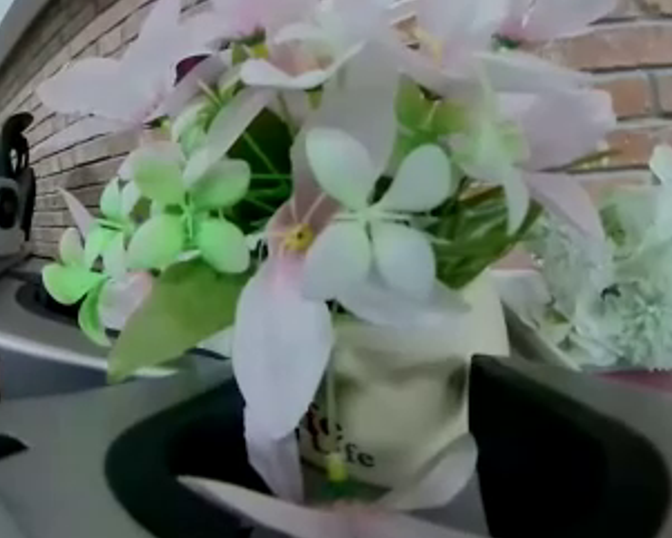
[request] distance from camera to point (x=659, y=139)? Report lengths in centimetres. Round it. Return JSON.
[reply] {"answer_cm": 25}
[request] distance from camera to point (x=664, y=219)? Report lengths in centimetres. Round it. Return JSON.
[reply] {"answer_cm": 12}
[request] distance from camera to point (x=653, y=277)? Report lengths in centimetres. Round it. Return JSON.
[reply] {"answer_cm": 13}
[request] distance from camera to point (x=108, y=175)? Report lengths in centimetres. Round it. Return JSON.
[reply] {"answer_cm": 72}
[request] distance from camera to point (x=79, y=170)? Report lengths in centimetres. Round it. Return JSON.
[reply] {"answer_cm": 80}
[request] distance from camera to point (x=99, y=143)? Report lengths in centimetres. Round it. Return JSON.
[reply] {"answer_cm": 71}
